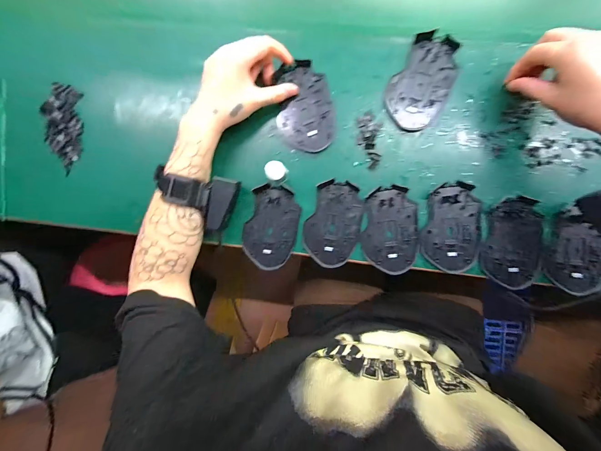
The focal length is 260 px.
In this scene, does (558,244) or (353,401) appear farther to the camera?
(558,244)

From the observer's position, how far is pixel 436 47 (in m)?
0.328

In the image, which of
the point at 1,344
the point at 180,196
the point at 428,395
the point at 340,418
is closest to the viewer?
the point at 340,418

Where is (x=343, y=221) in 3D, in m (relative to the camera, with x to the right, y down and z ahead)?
(0.059, -0.005, 0.353)

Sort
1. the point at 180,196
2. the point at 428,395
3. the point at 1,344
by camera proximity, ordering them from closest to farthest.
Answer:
the point at 428,395 < the point at 180,196 < the point at 1,344

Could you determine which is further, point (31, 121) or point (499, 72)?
point (31, 121)

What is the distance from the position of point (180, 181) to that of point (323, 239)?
0.195 metres

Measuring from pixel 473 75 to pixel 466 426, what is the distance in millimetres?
391

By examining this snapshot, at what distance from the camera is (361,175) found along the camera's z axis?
0.346m

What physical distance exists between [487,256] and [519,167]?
12.2cm

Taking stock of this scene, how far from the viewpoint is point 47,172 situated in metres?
0.466

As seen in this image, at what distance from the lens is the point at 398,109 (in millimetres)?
337

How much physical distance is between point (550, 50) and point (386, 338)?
1.300 ft

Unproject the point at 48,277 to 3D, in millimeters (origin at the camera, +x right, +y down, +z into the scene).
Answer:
(-604, 125, 614)

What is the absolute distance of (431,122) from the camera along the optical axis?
337 mm

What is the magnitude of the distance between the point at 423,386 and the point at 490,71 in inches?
15.54

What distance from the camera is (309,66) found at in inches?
13.54

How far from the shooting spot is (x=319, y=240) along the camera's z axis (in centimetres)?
35.3

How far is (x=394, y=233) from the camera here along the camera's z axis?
1.132 feet

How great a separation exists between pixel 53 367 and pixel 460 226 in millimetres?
881

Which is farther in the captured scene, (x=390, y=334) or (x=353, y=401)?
(x=390, y=334)

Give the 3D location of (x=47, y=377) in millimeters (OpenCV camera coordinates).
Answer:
(-572, 344, 579)

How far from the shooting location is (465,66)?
32.7 centimetres
